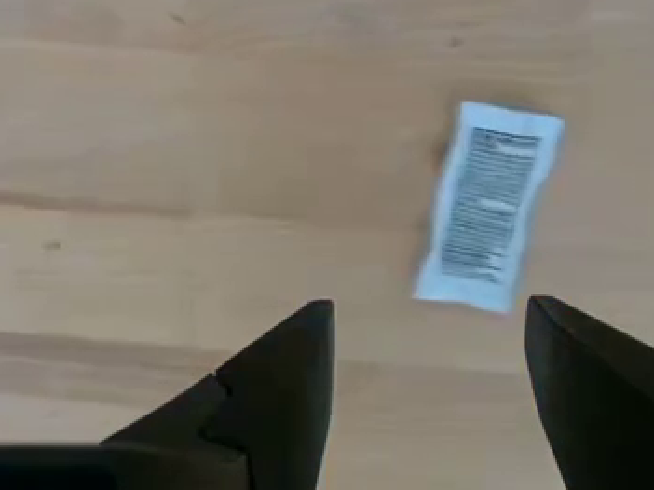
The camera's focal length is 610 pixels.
Which is farther from the spot the photo was taken from, pixel (425, 62) or pixel (84, 433)? Tell me briefly.
Answer:
Seen from the camera, of pixel (425, 62) and pixel (84, 433) the further one is pixel (84, 433).
If I'm looking through this camera, how far away is pixel (49, 105)? Use mm. Tell me briefly.
Answer:
From the lens, pixel (49, 105) is about 179 mm away.
which one is more distant pixel (114, 267) or pixel (548, 118)
Tell me briefly.
Answer:
From the camera's viewpoint, the farther of pixel (114, 267) and pixel (548, 118) is pixel (114, 267).
Checking: how far is pixel (148, 49) from my camera right now? Use mm. Tell me briefly.
Answer:
Pixel (148, 49) lies at roughly 172 mm from the camera.
From the viewpoint of this shot, is pixel (485, 163) under 380 mm away?
Answer:
Yes.
